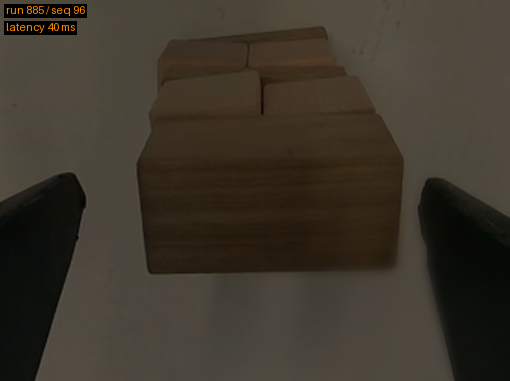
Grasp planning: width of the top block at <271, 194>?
It measures about 3.7 centimetres.
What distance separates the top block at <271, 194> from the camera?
I'd say 13.2 centimetres.
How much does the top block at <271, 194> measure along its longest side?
Around 5.8 centimetres long.
